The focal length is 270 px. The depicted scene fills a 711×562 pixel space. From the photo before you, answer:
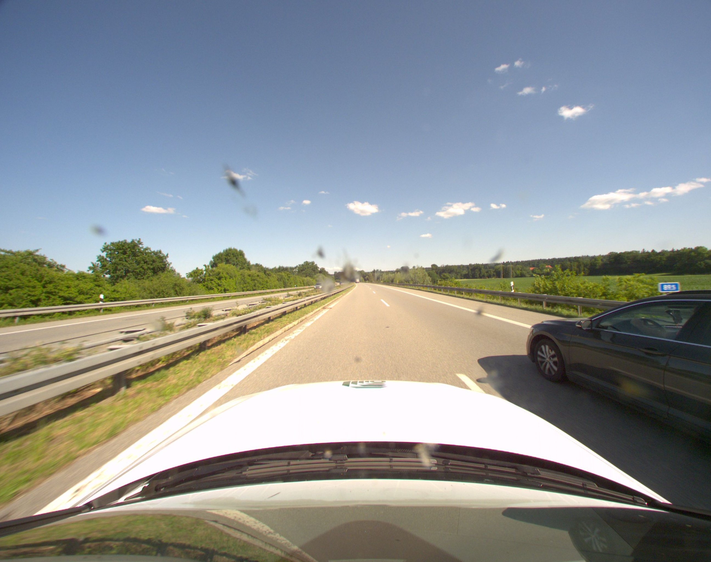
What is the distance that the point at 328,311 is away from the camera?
1435 centimetres

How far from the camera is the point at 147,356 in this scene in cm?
380

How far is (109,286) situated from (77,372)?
23.7 metres

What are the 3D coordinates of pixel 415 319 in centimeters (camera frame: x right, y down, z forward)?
(220, 155, 1060)

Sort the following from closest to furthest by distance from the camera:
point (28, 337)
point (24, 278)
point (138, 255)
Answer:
point (28, 337) → point (24, 278) → point (138, 255)

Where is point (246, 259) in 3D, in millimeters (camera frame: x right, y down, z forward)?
(-29081, -4967, 67717)

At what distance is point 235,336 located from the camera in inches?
291

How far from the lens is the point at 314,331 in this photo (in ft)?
27.7

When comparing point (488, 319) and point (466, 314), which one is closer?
point (488, 319)

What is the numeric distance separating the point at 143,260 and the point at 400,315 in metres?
40.0

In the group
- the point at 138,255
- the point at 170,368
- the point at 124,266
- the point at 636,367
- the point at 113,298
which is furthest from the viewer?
the point at 138,255

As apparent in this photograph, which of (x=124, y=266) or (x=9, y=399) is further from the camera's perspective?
(x=124, y=266)

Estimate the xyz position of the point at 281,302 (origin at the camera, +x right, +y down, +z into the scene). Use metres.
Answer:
(-3.51, 1.03, 11.81)

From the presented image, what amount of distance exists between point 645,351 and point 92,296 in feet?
87.9

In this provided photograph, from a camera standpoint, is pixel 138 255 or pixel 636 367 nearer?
pixel 636 367

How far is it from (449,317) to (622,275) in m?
9.82

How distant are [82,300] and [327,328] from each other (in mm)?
18947

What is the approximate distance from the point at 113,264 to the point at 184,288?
16147 millimetres

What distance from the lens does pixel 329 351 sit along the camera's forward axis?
5.88 metres

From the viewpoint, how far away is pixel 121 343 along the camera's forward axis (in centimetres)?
411

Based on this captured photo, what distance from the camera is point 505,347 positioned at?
19.2ft

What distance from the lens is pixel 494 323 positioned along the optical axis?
906cm

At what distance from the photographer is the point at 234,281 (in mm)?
39142
